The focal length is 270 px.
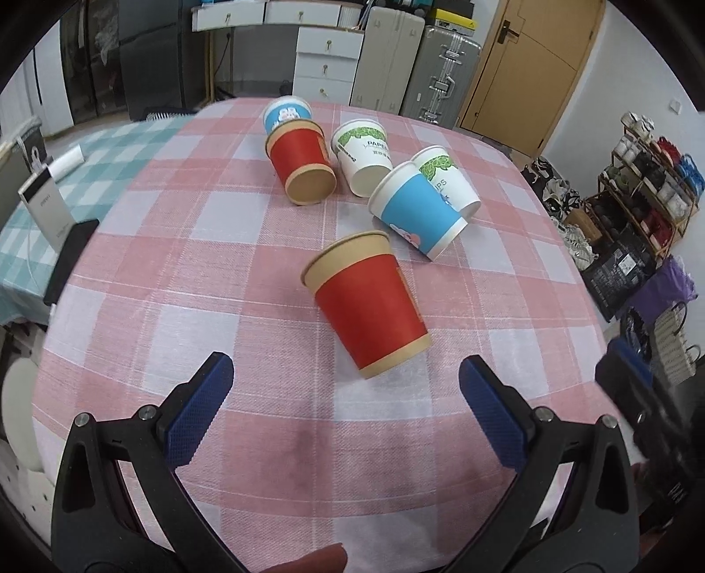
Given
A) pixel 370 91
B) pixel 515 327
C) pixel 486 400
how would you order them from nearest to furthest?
1. pixel 486 400
2. pixel 515 327
3. pixel 370 91

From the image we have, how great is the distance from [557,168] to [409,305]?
3427mm

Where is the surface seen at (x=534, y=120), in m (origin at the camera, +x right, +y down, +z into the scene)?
(2.132, -1.780, 2.123)

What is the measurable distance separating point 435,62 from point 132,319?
1.91 metres

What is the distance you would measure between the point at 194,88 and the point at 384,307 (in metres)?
2.54

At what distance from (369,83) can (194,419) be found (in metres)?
1.93

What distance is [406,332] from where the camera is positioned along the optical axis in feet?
0.61

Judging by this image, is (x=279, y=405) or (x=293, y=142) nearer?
(x=279, y=405)

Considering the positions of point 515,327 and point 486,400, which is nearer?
point 486,400

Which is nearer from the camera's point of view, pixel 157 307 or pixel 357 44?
pixel 157 307

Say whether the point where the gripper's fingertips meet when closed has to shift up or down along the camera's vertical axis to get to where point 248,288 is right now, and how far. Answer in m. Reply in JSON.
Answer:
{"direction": "up", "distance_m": 0.024}

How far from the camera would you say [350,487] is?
17.0 cm

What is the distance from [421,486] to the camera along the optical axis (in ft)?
0.58

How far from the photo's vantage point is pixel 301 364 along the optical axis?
22.6 centimetres

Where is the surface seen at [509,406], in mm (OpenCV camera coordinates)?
(57, 44, 73)

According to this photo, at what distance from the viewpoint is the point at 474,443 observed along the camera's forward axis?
0.669 ft

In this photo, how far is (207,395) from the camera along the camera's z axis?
89 millimetres

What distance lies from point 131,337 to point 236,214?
0.626 ft

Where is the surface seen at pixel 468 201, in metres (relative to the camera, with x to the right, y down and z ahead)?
(0.160, -0.099, 0.318)

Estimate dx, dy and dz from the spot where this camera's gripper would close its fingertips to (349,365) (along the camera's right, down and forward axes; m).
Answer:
(0.003, 0.043, 0.103)

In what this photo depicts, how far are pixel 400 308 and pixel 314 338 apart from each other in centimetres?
9.3

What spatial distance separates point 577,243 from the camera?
1297mm

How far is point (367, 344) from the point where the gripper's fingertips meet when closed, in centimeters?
6.0

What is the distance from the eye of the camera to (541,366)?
264 mm

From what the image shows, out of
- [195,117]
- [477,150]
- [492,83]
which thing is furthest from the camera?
[492,83]

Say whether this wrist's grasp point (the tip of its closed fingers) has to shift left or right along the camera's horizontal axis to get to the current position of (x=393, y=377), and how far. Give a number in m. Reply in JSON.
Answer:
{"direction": "right", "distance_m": 0.044}

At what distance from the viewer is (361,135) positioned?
34.1cm
